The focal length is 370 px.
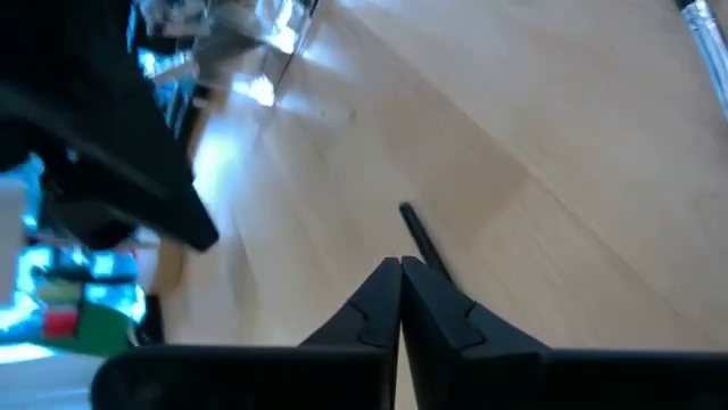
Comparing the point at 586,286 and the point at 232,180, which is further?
the point at 232,180

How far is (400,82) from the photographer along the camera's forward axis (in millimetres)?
221

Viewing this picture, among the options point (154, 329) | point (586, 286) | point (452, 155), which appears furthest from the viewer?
point (154, 329)

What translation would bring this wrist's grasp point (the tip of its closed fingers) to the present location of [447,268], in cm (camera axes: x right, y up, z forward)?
(2.9, -1.0, 7.3)

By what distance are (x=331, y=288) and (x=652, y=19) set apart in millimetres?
214

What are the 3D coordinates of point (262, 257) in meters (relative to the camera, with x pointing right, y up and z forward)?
(-0.096, -0.045, 0.336)

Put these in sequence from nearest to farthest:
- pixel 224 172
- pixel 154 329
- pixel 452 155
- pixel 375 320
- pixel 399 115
pixel 375 320 → pixel 452 155 → pixel 399 115 → pixel 224 172 → pixel 154 329

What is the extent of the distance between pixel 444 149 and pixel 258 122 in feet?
0.790

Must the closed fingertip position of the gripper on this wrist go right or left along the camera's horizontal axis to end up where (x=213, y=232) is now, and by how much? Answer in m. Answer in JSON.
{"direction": "left", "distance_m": 0.076}

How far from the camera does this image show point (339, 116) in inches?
10.47

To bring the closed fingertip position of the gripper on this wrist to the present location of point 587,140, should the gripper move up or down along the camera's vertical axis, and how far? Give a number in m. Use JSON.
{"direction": "up", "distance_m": 0.045}

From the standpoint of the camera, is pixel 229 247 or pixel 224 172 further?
pixel 224 172

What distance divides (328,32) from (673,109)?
238 millimetres

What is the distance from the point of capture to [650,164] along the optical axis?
0.125m

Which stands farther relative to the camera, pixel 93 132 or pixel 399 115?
pixel 399 115

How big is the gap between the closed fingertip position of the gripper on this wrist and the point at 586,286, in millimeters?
77

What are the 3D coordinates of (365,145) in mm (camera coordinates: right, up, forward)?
(-1, 41, 240)

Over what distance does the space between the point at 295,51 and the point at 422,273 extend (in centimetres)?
29.4

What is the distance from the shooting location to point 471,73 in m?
0.183

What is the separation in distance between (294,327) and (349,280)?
0.257 feet

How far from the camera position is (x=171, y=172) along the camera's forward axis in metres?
0.118

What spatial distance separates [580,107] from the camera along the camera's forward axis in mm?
143

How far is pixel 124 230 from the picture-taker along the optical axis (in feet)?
0.686

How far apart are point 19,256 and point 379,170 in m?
0.450

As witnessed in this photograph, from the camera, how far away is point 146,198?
0.523 feet

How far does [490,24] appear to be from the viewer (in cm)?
17.8

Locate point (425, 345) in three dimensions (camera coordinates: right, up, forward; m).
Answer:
(0.012, -0.028, 0.076)
